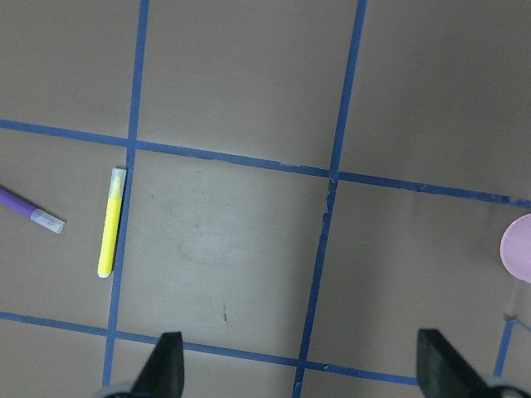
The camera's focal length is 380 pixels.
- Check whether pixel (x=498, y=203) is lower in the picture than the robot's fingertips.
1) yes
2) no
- 2)
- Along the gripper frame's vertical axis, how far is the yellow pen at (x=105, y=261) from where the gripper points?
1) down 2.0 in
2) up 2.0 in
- 1)
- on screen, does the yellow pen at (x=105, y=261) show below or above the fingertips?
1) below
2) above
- 2)
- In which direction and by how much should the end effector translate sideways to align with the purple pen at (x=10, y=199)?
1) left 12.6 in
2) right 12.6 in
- 1)
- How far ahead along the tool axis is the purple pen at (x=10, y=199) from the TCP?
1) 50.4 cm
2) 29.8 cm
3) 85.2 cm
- 2)
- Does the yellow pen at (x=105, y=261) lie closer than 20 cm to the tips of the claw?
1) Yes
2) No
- 2)
